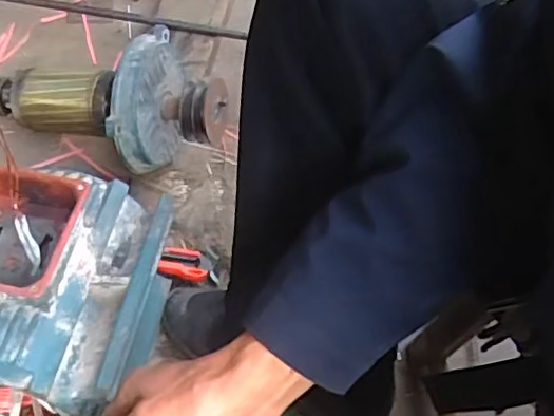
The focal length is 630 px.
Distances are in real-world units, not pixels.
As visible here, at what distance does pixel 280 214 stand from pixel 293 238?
0.04m

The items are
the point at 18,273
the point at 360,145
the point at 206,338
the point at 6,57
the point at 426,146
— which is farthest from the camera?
the point at 6,57

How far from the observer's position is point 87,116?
72.7cm

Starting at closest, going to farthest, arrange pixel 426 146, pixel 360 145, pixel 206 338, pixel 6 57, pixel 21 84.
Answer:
pixel 426 146
pixel 360 145
pixel 206 338
pixel 21 84
pixel 6 57

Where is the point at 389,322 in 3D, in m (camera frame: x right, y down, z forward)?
(0.070, 0.072, 0.412)

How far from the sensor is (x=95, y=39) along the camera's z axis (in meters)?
0.93

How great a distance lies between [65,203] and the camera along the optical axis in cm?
50.3

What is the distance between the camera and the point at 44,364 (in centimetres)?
45.9

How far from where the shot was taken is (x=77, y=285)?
19.56 inches

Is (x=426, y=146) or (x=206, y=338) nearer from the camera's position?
(x=426, y=146)

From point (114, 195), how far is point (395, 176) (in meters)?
0.26

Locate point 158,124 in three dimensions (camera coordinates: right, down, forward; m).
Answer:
(-0.139, -0.099, 0.722)

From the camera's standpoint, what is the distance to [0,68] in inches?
33.80

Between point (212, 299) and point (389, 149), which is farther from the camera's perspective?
point (212, 299)

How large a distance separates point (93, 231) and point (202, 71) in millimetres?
375

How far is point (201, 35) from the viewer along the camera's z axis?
0.85 m

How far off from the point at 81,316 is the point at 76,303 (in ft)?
0.06

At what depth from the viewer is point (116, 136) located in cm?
66.2

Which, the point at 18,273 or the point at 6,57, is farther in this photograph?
the point at 6,57

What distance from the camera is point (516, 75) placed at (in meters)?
0.35

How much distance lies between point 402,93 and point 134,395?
268mm

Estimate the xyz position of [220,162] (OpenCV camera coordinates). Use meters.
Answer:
(-0.076, -0.061, 0.824)

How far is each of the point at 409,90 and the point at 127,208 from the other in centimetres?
28.8
